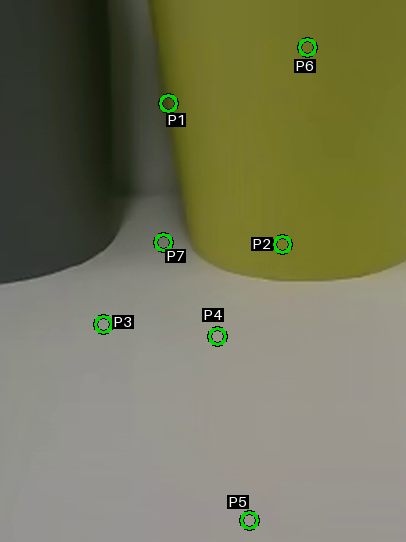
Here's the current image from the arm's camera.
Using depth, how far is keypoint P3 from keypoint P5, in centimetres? 18.0
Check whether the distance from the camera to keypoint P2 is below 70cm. yes
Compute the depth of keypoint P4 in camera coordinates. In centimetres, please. 39.1
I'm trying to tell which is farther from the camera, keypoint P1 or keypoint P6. keypoint P1
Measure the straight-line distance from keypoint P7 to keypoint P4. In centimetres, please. 14.4
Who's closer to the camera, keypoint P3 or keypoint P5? keypoint P5
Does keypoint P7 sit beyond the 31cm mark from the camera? yes
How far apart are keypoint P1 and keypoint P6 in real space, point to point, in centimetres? 10.2
